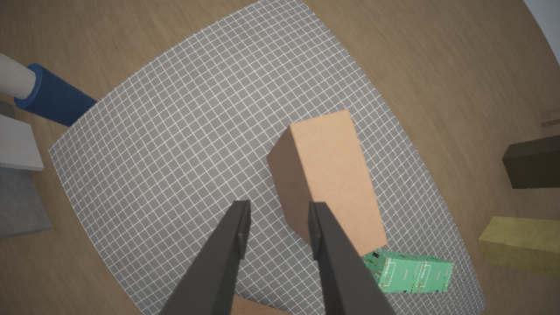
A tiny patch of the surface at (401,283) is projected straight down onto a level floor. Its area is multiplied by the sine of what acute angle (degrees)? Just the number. 90
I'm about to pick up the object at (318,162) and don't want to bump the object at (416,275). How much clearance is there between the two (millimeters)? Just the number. 101
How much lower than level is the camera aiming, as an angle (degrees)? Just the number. 80
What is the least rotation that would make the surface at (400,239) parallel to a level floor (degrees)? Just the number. 0
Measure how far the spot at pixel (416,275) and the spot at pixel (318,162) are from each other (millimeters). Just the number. 271
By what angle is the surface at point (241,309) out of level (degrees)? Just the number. 38
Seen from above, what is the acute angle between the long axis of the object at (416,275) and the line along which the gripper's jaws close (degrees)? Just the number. 13
